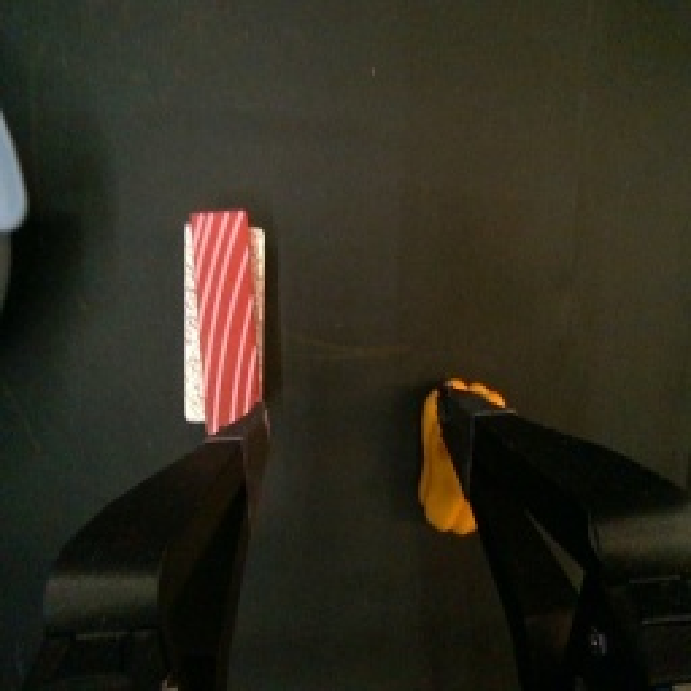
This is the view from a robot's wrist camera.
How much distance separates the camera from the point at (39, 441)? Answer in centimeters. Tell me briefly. The estimated depth of the point at (39, 441) from the camera is 20.7 centimeters.
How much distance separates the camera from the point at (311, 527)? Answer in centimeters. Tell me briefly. The estimated depth of the point at (311, 527) from the camera is 23.1 centimeters.
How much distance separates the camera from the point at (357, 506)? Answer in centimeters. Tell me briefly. The estimated depth of the point at (357, 506) from the camera is 23.3 centimeters.
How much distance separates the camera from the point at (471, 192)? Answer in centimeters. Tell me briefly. The estimated depth of the point at (471, 192) from the camera is 22.5 centimeters.
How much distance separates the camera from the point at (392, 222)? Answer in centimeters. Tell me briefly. The estimated depth of the point at (392, 222) from the camera is 22.1 centimeters.
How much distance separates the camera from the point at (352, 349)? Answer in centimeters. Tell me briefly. The estimated depth of the point at (352, 349) from the camera is 22.5 centimeters.
